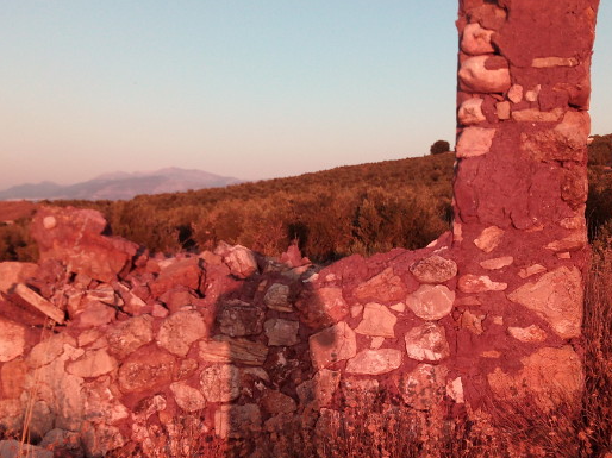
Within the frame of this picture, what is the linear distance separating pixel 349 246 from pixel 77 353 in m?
6.18

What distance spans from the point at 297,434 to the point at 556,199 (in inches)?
77.6

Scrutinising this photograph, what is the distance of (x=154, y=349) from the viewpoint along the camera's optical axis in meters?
3.83

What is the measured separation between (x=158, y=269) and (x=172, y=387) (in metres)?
1.20

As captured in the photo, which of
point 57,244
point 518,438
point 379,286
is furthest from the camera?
point 57,244

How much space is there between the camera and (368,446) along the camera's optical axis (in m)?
3.07

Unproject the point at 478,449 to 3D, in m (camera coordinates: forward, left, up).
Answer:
(2.92, -0.87, -1.11)

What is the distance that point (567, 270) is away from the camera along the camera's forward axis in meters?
3.33

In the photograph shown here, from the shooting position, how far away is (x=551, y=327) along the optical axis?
3.33m

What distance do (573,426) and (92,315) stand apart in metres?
2.96

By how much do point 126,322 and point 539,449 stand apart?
254cm

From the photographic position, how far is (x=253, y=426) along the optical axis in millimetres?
3563

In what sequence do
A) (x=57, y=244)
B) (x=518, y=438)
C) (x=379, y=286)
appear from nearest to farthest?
(x=518, y=438) < (x=379, y=286) < (x=57, y=244)

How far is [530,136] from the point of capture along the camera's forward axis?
133 inches

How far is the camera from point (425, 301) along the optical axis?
3520 millimetres

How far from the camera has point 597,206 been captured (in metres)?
9.73

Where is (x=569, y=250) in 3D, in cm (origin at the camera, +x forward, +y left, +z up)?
(336, -151, -12)

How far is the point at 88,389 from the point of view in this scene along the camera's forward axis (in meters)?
3.80

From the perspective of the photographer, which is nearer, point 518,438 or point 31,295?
point 518,438

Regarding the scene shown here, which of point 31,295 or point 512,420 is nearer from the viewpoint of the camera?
point 512,420

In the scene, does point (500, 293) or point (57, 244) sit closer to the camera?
point (500, 293)

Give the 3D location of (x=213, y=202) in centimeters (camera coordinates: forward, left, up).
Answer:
(2353, 353, 97)

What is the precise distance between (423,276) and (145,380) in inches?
72.5
